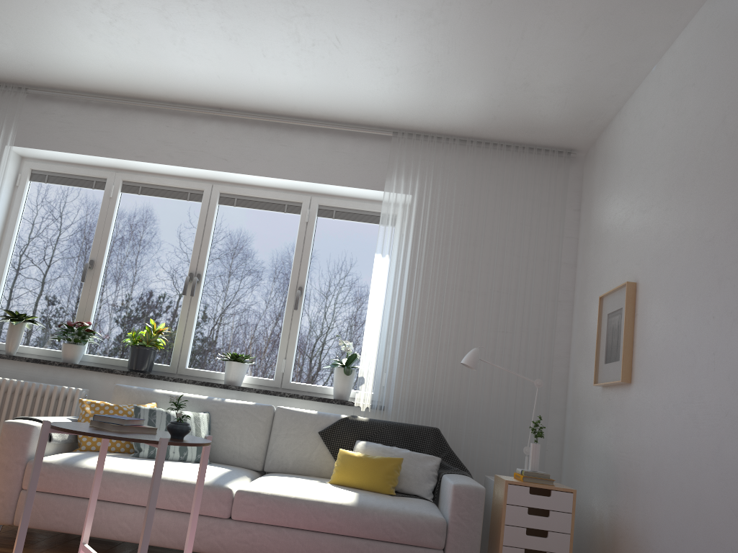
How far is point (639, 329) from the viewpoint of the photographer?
3.20 meters

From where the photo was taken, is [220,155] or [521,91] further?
[220,155]

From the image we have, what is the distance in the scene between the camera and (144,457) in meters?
3.51

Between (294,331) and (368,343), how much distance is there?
0.62m

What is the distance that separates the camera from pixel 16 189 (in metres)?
4.90

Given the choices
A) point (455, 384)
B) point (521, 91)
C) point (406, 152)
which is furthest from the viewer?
point (406, 152)

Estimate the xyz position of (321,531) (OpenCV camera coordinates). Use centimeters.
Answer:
(-23, 118, 309)

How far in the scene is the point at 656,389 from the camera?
2917 millimetres

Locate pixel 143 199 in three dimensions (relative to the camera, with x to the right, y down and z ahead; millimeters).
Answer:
(-1725, -679, 4895)

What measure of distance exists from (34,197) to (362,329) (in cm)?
273

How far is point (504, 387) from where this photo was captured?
4.24m

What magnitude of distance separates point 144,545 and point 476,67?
298cm

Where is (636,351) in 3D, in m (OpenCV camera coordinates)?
(1.34, 0.32, 3.21)

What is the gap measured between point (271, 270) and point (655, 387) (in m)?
2.81

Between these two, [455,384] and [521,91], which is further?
[455,384]

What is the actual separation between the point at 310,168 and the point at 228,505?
2.48 m

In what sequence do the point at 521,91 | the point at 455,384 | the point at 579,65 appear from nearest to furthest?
the point at 579,65 → the point at 521,91 → the point at 455,384

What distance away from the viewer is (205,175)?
478 centimetres

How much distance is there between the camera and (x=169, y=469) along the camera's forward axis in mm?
3292

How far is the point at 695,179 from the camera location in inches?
110

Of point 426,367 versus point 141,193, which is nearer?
point 426,367

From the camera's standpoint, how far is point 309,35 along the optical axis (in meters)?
3.61

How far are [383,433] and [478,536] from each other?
39.3 inches
